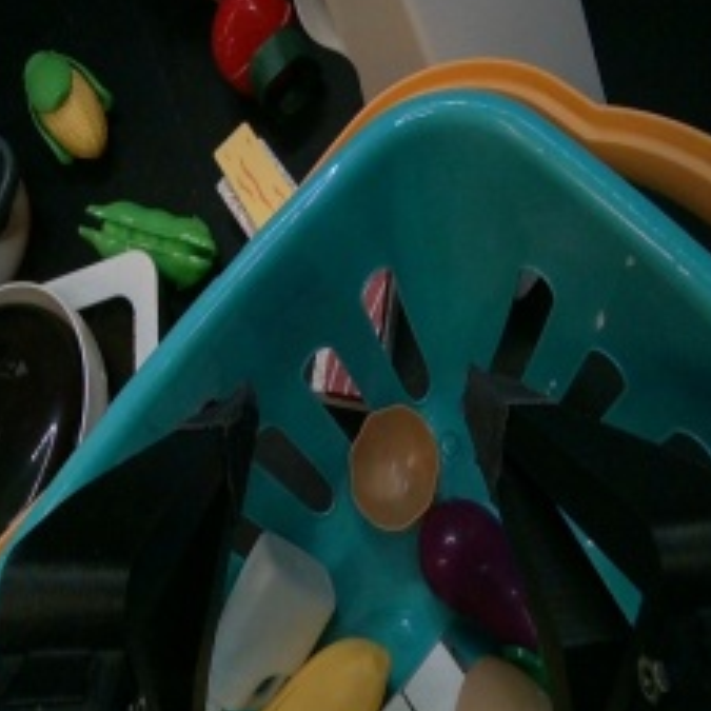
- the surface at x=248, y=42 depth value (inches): 11.1
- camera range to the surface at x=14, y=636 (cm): 5.7
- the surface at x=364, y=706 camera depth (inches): 7.0
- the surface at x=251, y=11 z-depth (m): 0.280
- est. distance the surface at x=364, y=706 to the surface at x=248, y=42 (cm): 26.1
